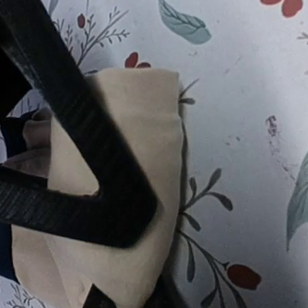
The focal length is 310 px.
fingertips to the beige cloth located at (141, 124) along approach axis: 1.2 centimeters.
